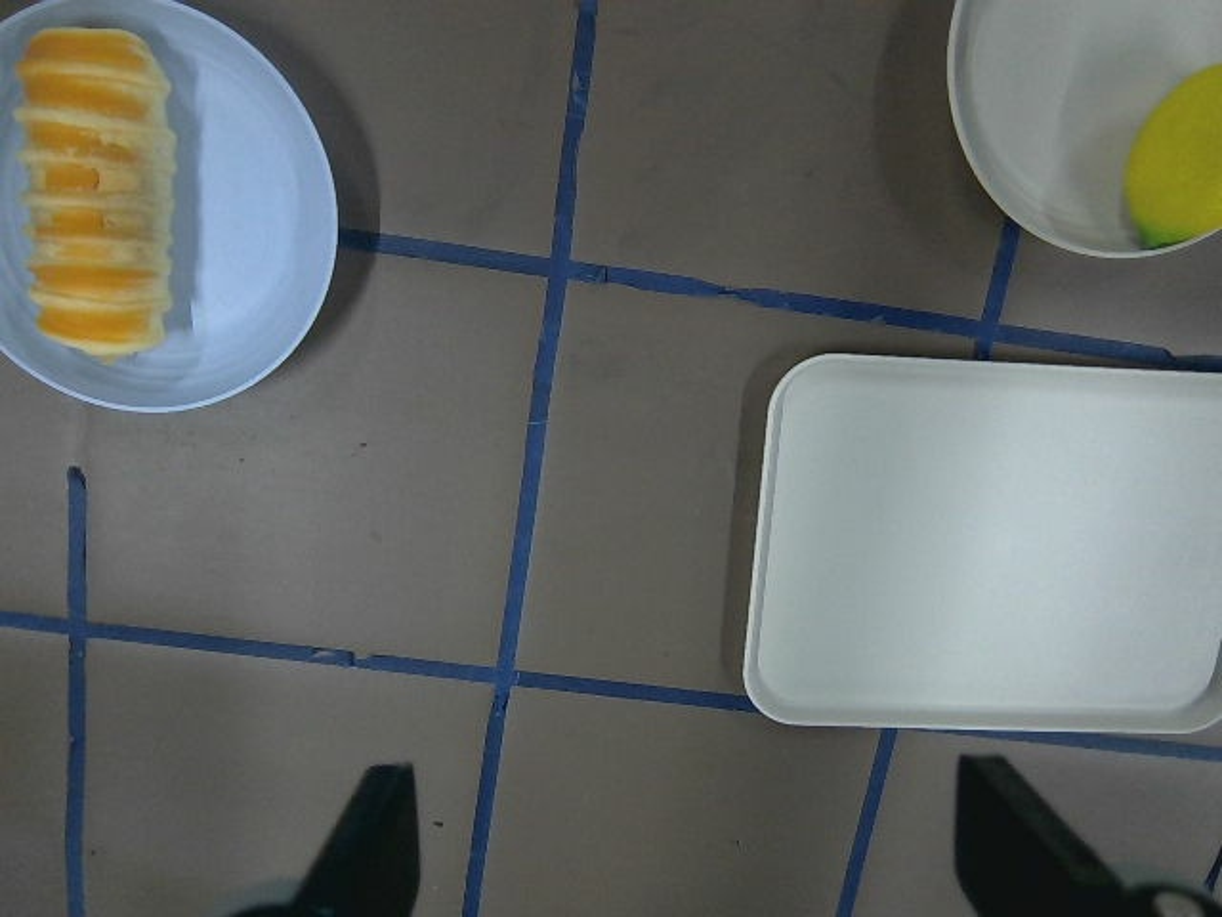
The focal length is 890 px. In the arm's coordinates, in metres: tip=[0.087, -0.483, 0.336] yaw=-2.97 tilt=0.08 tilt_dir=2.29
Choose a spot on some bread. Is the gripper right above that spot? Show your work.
Bread: at (100, 138)
Where the gripper would land: (613, 456)
Gap right in the image: about -0.233 m
Gap up in the image: about 0.164 m
Image right, in the arm's axes = (cos(yaw), sin(yaw)) = (cos(-2.97), sin(-2.97)) = (-0.985, -0.171)
Image up, in the arm's axes = (-sin(yaw), cos(yaw)) = (0.171, -0.985)
Move = gap right * image right + gap up * image up = -0.233 * (-0.985, -0.171) + 0.164 * (0.171, -0.985) = (0.258, -0.122) m
New position = tip + move = (0.087, -0.483) + (0.258, -0.122) = (0.345, -0.605) m
Distance to move = sqrt(0.258^2 + (-0.122)^2) = 0.285 m
Lined up (within 0.02 m)? 0.285 >= 0.02, so no
